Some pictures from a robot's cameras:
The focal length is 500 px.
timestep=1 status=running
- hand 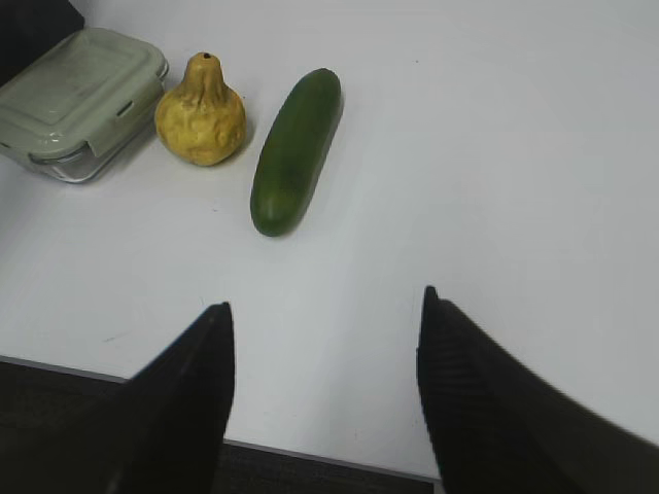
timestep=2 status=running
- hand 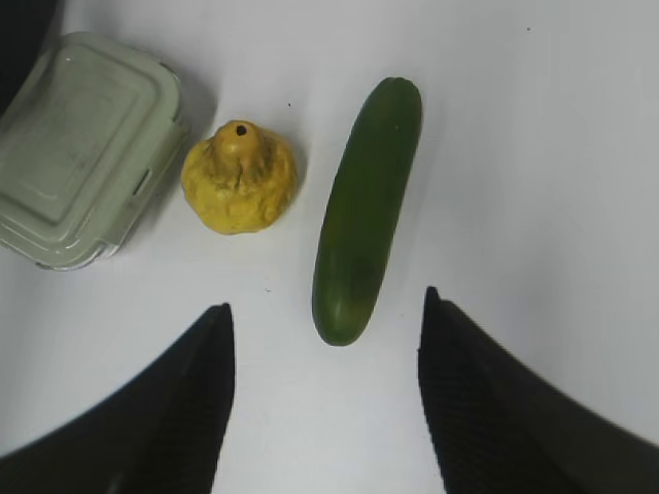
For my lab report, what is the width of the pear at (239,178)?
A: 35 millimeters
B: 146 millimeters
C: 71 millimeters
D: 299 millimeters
C
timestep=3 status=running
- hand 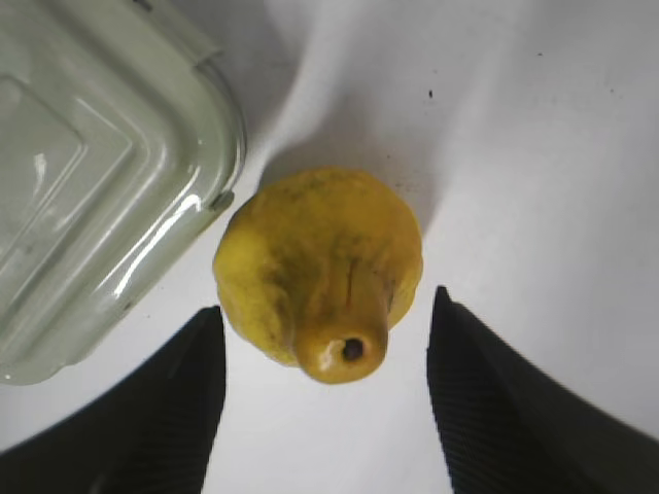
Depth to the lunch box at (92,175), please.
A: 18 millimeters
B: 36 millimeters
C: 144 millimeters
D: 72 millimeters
C
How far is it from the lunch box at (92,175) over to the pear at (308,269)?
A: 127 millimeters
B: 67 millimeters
B
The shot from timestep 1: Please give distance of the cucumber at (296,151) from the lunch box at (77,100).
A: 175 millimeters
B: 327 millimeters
A
